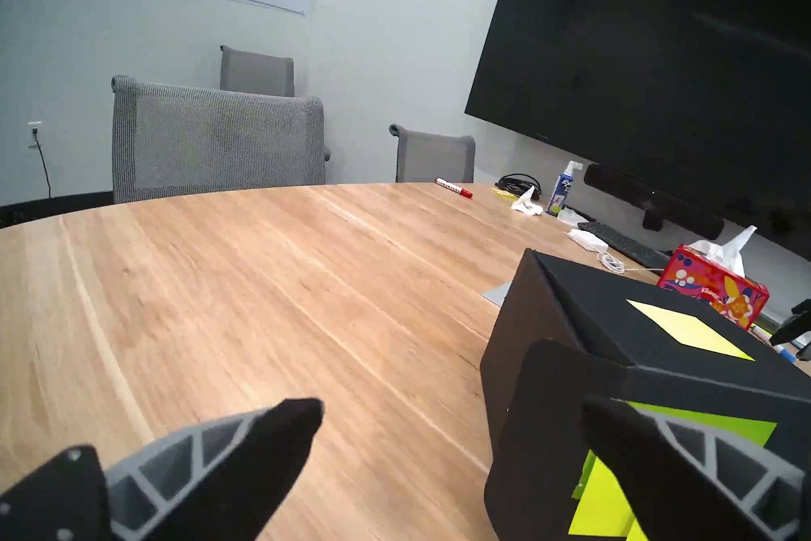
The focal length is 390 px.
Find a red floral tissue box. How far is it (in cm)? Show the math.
Location: (737, 297)
Edges: (668, 264), (760, 310)
Size in the image = sqrt((760 - 668)^2 + (310 - 264)^2) = 103 px
True size: about 22.9 cm
Depth = focal length * true size / size in the image = 390 * 22.9 / 103 = 86.7 cm
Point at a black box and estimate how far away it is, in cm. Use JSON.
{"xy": [557, 322], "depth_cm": 28.4}
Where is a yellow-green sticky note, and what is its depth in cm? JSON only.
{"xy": [604, 512], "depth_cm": 20.9}
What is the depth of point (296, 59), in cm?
220.6
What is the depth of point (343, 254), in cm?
61.0
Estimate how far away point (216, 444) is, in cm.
7.5
